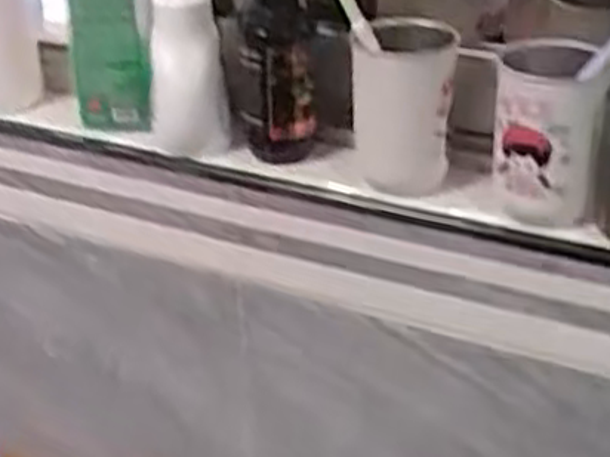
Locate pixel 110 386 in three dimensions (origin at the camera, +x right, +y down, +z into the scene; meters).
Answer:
(-0.200, 0.163, 1.073)

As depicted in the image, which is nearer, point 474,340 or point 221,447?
point 474,340

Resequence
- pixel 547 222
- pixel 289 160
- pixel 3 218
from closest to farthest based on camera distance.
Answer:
pixel 547 222
pixel 289 160
pixel 3 218

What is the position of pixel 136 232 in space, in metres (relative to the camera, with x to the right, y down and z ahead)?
(-0.150, 0.004, 0.922)

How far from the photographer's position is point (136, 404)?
3.495ft

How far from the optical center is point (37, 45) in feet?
3.159

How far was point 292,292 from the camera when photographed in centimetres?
87.9

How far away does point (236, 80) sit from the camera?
0.825 meters

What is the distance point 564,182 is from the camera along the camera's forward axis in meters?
0.732

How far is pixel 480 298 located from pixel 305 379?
0.678 ft

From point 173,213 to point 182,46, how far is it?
146 millimetres

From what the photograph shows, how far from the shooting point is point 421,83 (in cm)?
75.9

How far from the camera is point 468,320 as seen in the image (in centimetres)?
80.7

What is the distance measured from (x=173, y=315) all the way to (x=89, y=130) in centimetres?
18.8

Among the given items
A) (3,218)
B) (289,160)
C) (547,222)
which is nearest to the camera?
(547,222)

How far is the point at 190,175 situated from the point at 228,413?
0.264m

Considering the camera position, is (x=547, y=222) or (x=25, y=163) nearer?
(x=547, y=222)

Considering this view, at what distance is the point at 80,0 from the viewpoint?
851 millimetres

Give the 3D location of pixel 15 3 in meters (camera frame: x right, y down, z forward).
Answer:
(-0.260, -0.202, 0.922)

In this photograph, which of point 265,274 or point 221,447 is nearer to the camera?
point 265,274

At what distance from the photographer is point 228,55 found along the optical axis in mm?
822

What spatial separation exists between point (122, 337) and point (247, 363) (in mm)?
148

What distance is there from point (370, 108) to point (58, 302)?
1.319ft
